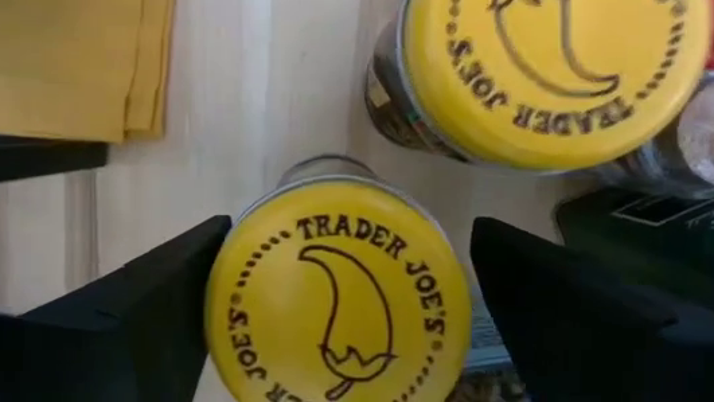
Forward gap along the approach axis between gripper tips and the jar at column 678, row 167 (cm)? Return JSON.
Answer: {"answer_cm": 1.9}
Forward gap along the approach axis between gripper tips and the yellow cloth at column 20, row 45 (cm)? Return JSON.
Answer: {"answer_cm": 8.6}
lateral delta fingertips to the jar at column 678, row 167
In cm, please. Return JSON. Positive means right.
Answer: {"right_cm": 9.6}
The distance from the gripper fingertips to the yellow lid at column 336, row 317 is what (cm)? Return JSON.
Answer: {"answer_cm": 3.4}
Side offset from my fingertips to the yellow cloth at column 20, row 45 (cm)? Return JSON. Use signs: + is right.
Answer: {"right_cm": -12.6}
